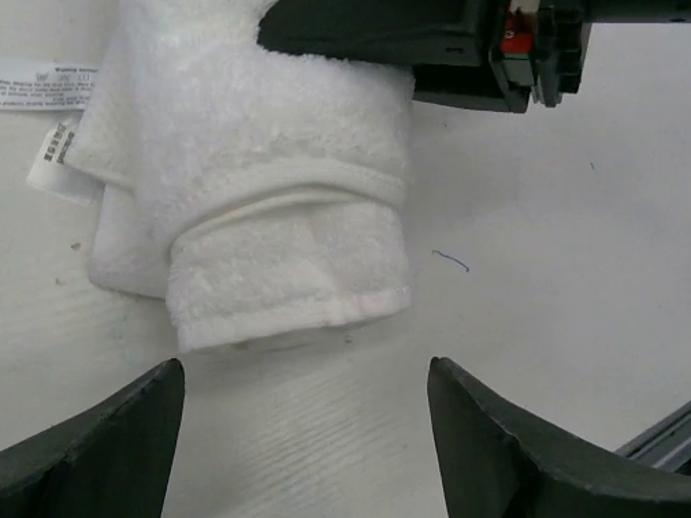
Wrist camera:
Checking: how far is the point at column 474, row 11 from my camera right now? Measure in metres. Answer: 0.140
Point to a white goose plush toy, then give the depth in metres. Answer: No white goose plush toy in this image
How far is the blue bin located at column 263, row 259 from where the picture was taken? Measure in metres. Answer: Not in the image
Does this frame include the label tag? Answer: Yes
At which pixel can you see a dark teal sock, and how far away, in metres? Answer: Not in frame
